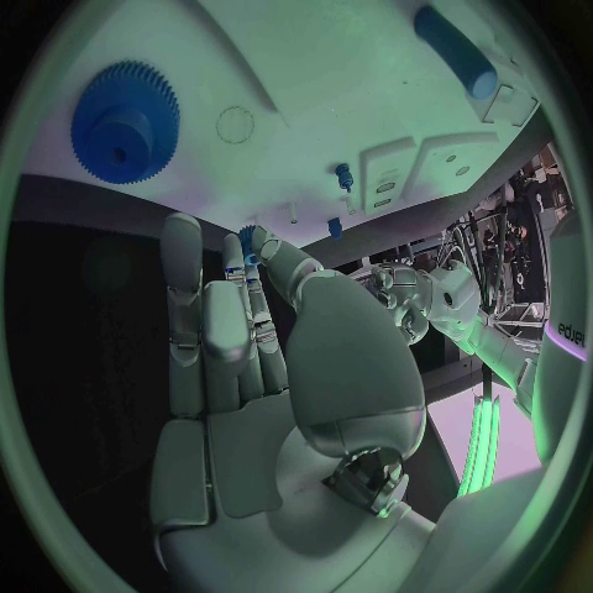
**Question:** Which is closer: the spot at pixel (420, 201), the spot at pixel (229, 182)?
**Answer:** The spot at pixel (229, 182)

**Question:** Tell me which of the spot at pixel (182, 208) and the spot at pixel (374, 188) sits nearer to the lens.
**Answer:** The spot at pixel (182, 208)

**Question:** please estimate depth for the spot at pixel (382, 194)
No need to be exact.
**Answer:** 170 mm

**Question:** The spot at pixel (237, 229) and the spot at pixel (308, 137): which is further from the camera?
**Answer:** The spot at pixel (237, 229)

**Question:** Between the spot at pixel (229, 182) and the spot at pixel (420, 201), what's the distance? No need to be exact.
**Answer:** 281 mm

